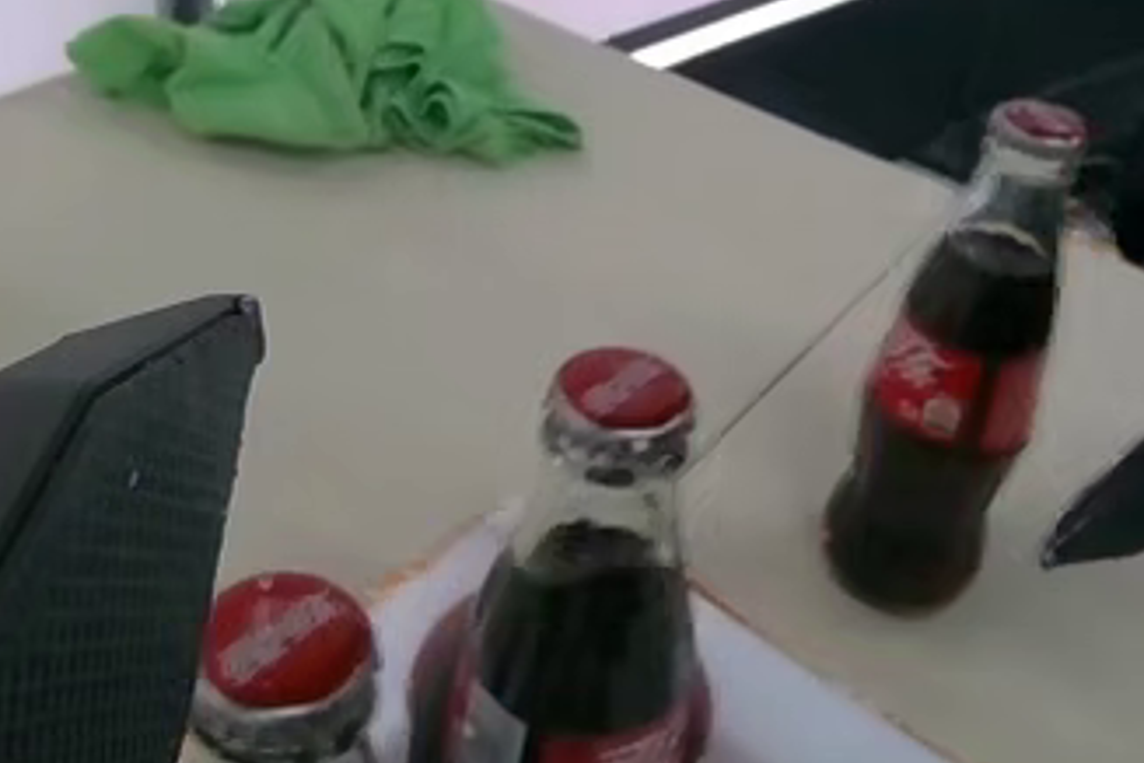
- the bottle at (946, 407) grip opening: 46 mm
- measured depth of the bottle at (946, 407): 431 mm
